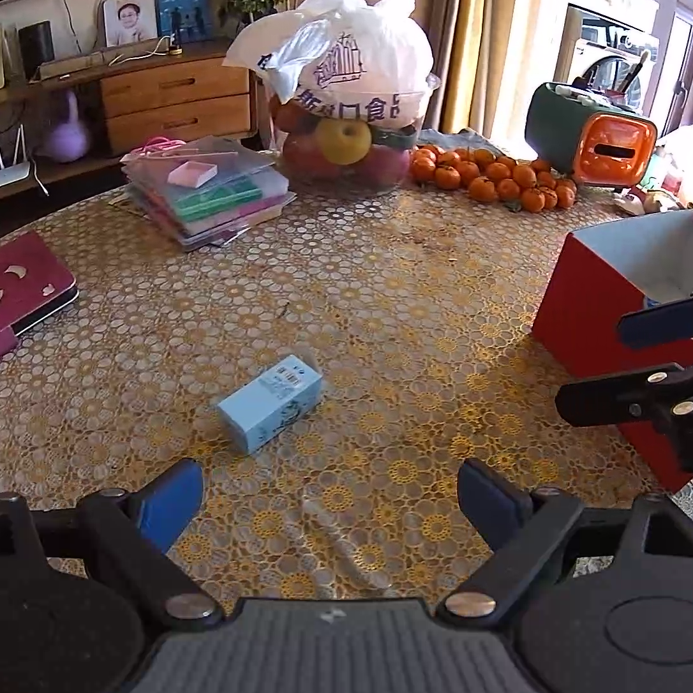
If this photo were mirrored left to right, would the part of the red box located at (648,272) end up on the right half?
No
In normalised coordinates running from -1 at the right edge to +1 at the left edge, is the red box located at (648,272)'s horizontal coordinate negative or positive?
Negative
